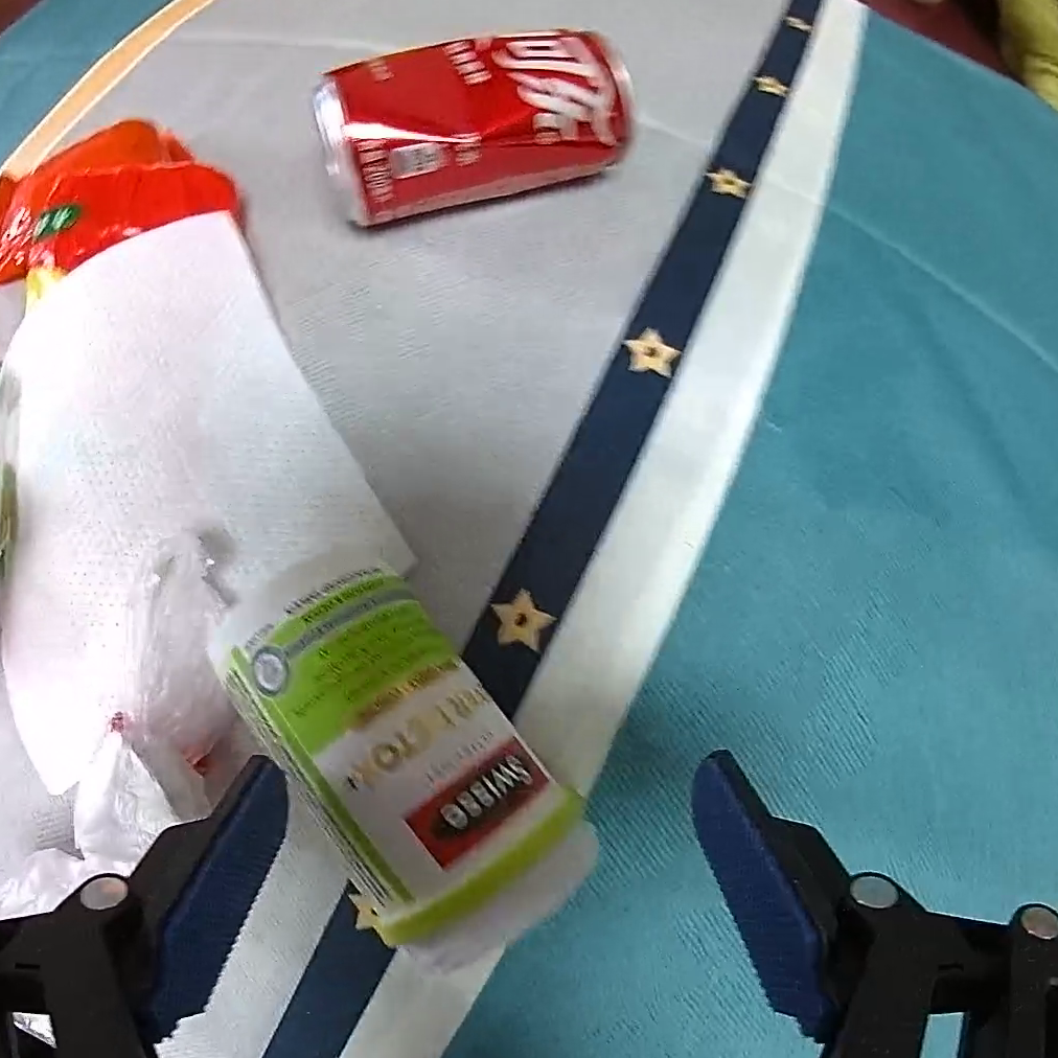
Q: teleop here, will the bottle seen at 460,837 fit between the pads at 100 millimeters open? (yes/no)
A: yes
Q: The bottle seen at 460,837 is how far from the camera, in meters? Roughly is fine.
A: 0.12 meters
